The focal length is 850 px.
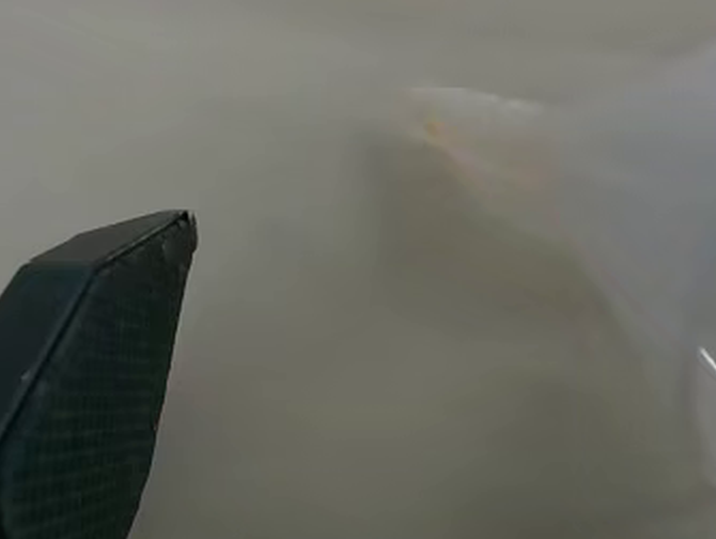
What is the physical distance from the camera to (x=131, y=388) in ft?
0.263

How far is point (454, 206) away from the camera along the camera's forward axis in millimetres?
122

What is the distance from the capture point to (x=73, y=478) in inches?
2.72

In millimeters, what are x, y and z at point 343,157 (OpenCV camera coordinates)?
(-2, -18, 135)

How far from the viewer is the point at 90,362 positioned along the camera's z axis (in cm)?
7.2

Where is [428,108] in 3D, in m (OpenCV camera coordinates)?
(0.012, -0.028, 0.141)

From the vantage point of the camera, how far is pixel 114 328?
77 millimetres

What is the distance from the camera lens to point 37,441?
0.210 ft

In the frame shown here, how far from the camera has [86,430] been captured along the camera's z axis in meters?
0.072

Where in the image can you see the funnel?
[680,212]

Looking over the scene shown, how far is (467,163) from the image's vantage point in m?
0.124
